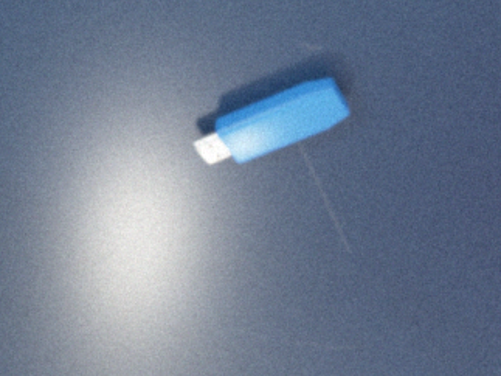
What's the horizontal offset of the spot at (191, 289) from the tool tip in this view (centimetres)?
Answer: Looks like 1.3 cm left.
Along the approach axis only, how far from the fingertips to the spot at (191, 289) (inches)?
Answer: 2.6 in forward.
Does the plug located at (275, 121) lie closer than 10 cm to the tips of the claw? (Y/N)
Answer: Y
